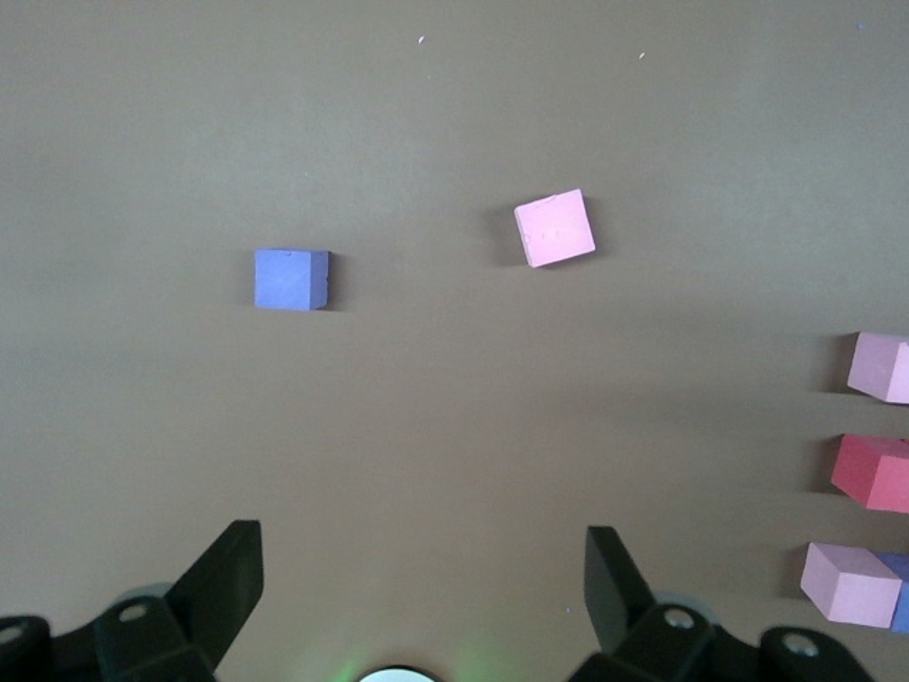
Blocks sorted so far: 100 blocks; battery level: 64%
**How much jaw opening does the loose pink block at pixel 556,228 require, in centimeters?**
Just about 6.5 cm.

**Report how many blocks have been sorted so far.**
100 blocks have been sorted so far.

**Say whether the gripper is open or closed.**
The gripper is open.

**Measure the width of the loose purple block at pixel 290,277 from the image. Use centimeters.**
7.5 cm, roughly.

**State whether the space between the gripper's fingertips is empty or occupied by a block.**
The space between the fingertips is empty.

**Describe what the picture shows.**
Seen from above, a plain grey-brown surface holds several pink, blue and red blocks, some of them at the right edge, with two black gripper fingers at the bottom.

